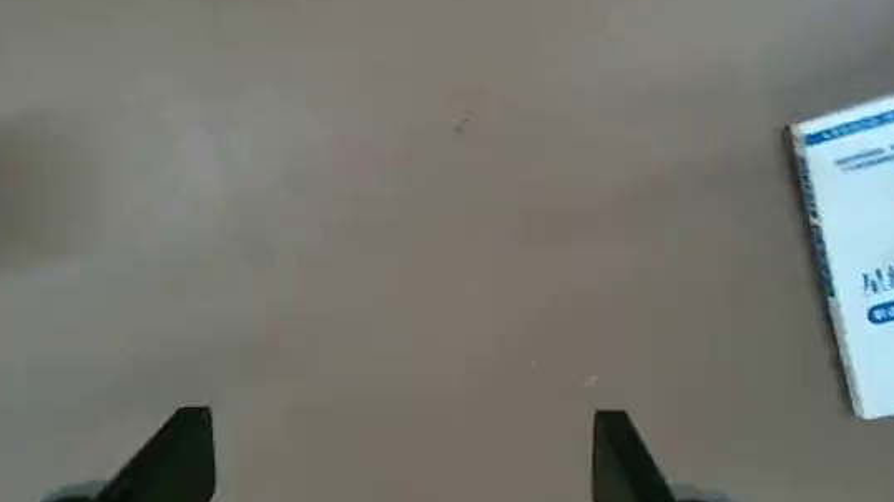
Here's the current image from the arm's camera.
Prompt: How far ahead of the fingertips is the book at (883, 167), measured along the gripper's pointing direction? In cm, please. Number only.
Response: 31.2

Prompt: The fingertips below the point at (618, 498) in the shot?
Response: no

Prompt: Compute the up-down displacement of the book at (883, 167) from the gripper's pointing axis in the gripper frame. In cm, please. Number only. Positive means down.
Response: -4.3

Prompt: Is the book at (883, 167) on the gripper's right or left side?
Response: right

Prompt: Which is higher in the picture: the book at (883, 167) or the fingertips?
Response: the book at (883, 167)

